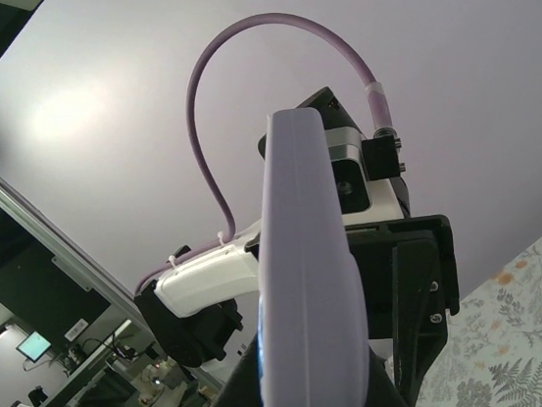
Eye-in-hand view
**Question:** the depth at pixel x=529, y=25 in cm?
**Answer:** About 71.2 centimeters

**Question:** Checking: how far is pixel x=274, y=196 from pixel x=216, y=257 in cm?
**Answer:** About 36.0 centimeters

**Question:** How far back from the lens is pixel x=389, y=252 in cm?
**Answer:** About 22.3 centimeters

